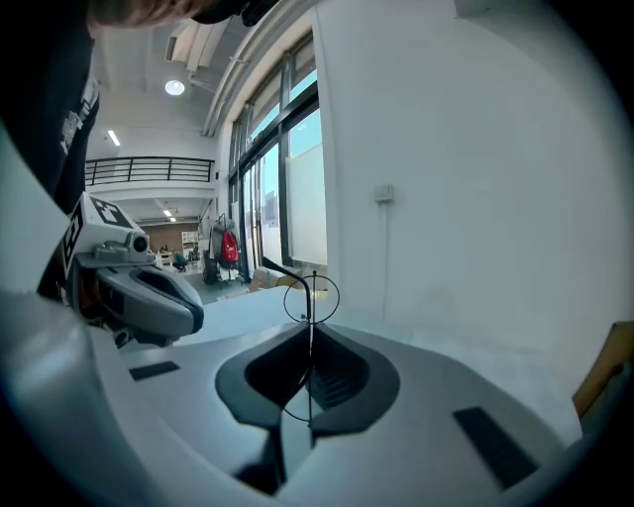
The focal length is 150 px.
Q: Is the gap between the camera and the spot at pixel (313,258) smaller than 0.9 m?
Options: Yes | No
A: No
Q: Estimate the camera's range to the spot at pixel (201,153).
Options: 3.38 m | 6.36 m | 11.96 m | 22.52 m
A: 3.38 m
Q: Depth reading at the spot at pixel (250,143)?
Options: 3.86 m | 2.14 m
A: 2.14 m
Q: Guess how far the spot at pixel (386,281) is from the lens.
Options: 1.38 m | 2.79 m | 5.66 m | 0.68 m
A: 0.68 m
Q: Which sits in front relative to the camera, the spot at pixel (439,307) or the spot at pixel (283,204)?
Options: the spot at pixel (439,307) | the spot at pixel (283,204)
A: the spot at pixel (439,307)
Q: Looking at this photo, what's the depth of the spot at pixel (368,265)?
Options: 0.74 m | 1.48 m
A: 0.74 m
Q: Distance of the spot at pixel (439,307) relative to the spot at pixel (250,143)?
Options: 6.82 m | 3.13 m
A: 3.13 m
